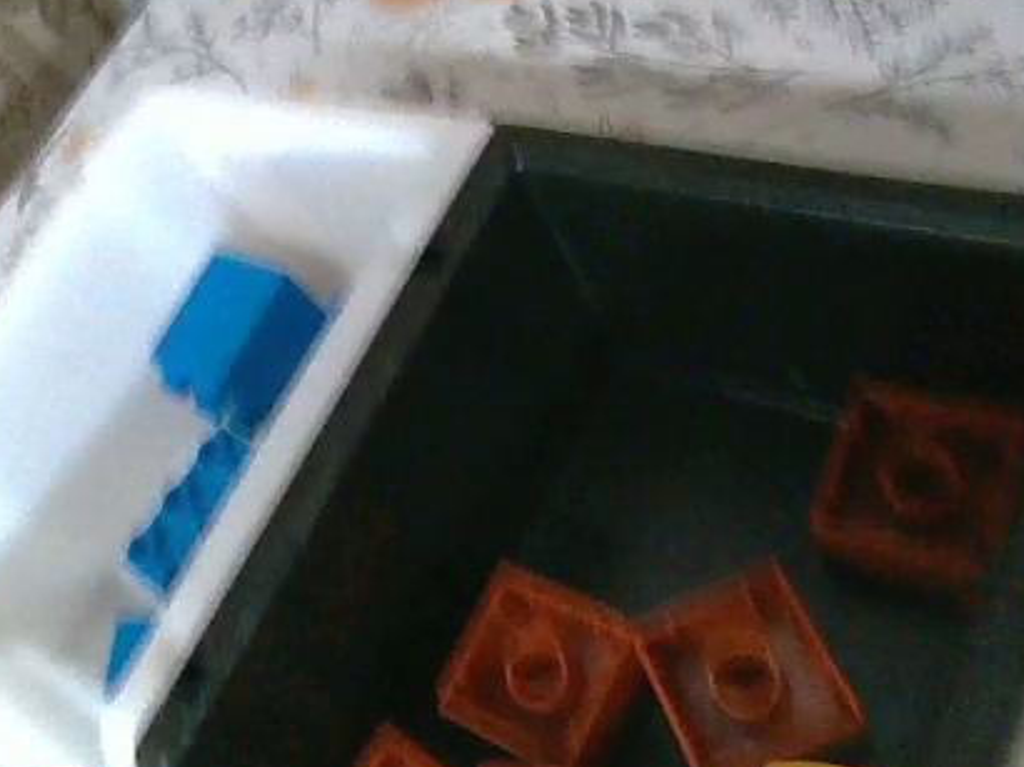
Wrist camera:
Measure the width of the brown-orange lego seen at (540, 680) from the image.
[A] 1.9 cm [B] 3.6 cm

[B] 3.6 cm

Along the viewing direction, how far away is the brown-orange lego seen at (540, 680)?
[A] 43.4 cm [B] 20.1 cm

[B] 20.1 cm

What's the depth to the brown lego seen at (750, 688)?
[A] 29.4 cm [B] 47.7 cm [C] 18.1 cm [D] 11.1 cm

[C] 18.1 cm

